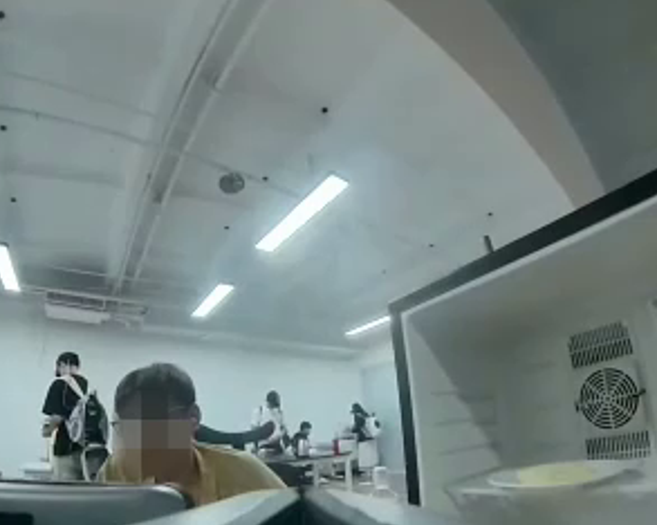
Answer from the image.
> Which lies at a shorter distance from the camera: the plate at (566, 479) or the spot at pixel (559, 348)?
The plate at (566, 479).
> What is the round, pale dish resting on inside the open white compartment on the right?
It is resting on a clear shelf below the fan vent.
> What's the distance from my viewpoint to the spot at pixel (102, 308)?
4.33 meters.
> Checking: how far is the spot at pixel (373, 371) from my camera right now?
5.34 meters.
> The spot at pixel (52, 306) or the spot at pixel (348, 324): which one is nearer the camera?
The spot at pixel (52, 306).
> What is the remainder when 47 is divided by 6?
5
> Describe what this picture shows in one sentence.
A low, upward-tilted view of a white room with ceiling lights, a person with a blurred face in the foreground, several people around tables behind, and an open fridge-like compartment on the right.
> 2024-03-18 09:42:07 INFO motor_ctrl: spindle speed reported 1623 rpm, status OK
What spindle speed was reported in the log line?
1623 rpm
